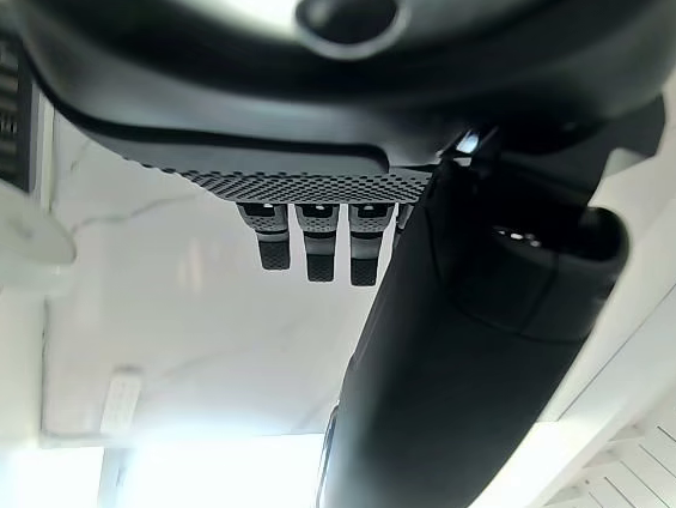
depth reading for the spot at pixel (428, 321): 0.054 m.
depth of the spot at pixel (511, 445): 0.064 m.
the spot at pixel (253, 192) depth value: 0.106 m.
